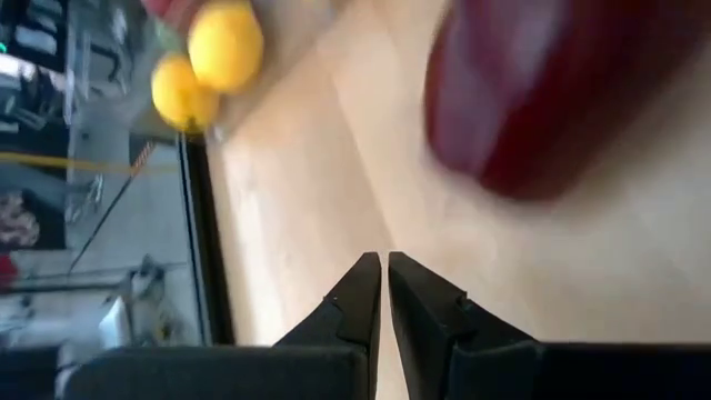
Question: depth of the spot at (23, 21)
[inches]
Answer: 127.9in

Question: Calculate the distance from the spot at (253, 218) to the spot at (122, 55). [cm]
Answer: 18.9cm

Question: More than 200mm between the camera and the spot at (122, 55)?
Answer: yes

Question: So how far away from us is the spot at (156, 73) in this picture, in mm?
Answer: 284mm

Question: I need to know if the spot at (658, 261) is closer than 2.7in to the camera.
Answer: no

